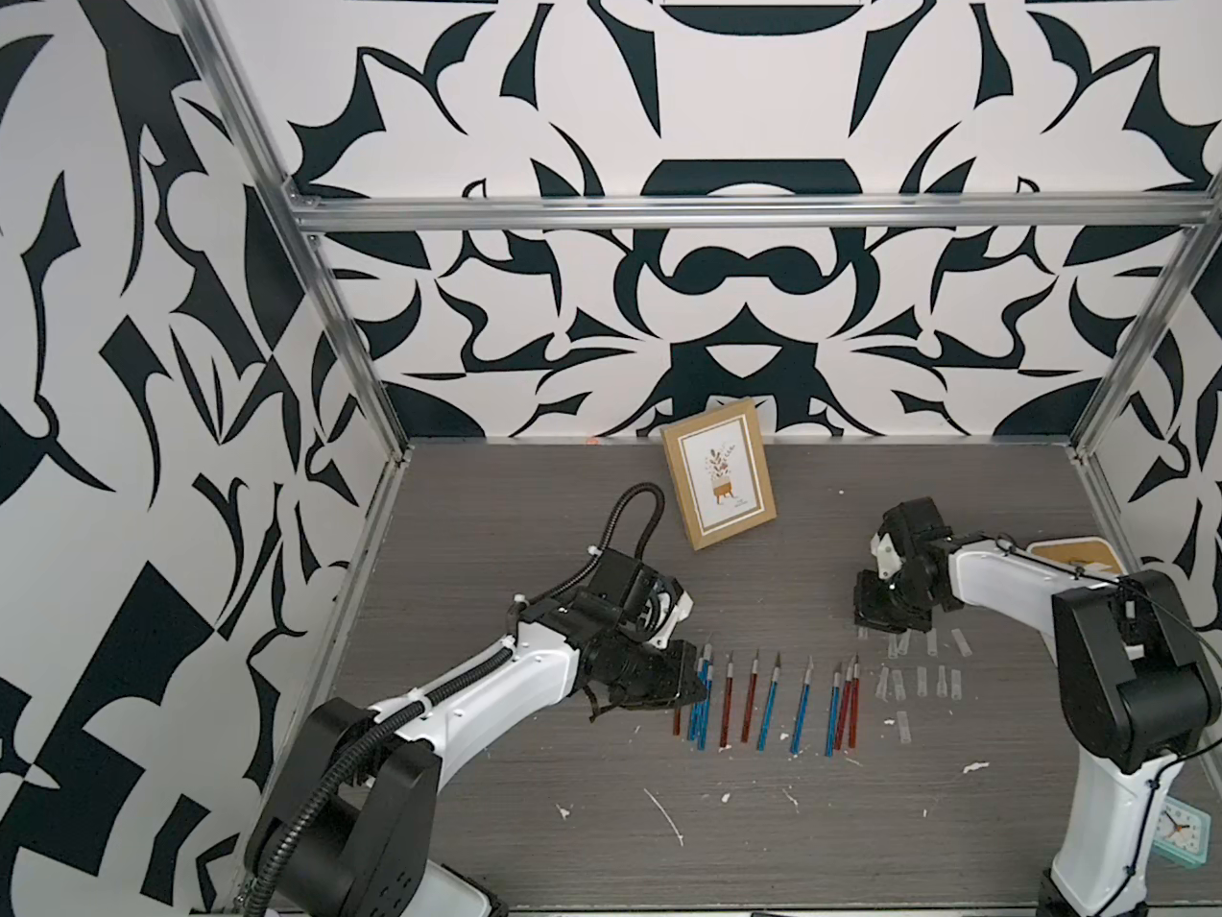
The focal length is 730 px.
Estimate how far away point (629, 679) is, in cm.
74.1
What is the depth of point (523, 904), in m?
0.795
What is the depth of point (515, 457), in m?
1.244
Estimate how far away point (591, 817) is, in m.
0.850
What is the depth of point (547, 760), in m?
0.895
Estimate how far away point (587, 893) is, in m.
0.807
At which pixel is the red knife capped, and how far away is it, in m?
(746, 722), 0.922 m
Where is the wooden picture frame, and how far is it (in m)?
(717, 464), 1.062 m
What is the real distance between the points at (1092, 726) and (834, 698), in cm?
41.5
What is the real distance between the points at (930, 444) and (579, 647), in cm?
83.4
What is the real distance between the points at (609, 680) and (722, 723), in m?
0.245
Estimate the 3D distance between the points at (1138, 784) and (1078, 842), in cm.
10.2
